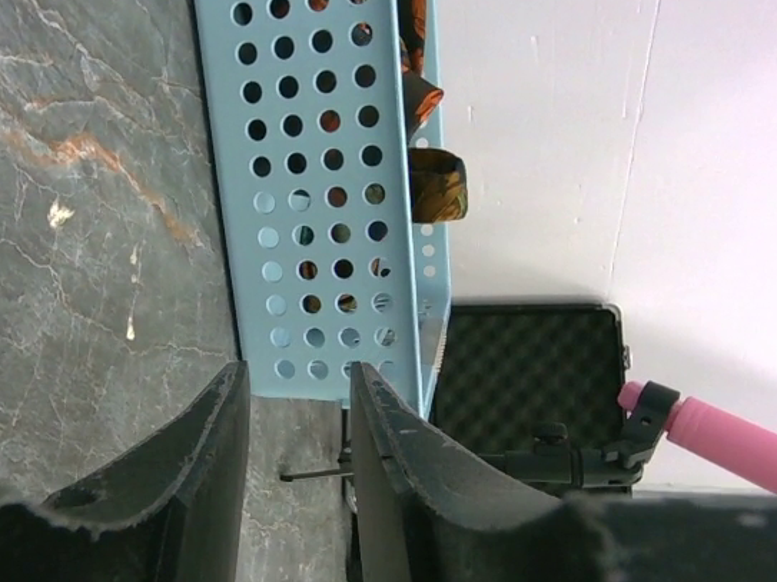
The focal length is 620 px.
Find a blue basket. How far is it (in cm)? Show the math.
Location: (336, 269)
Edge pixels: (221, 198), (405, 173)
Size in the image = sqrt((405 - 221)^2 + (198 - 173)^2) = 186 px
Real size: about 7.9 cm
Depth = focal length * real size / size in the image = 620 * 7.9 / 186 = 26.3 cm
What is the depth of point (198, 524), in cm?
7.5
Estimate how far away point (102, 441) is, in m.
0.187
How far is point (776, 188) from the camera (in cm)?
53.5
